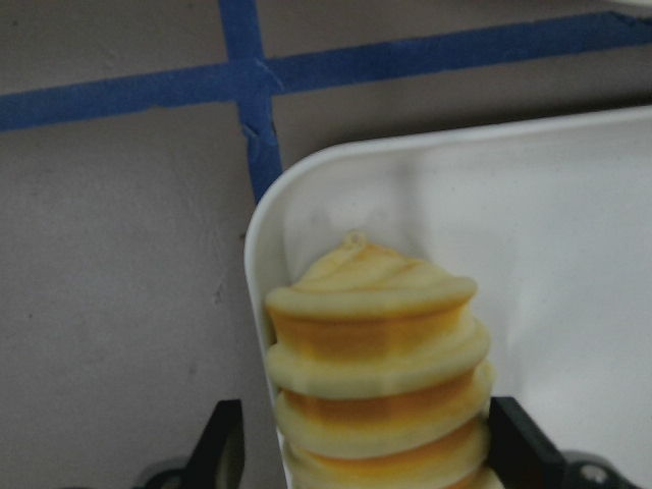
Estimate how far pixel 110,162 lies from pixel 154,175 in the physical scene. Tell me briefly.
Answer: Between pixel 154,175 and pixel 110,162, the distance is 0.013 m.
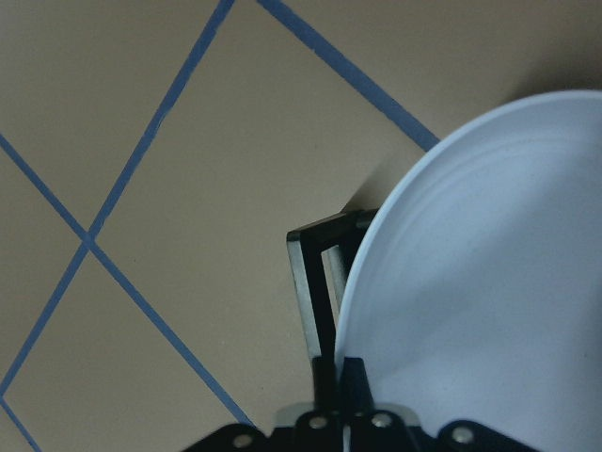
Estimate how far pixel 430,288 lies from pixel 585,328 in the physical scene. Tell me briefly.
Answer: Between pixel 585,328 and pixel 430,288, the distance is 0.083 m.
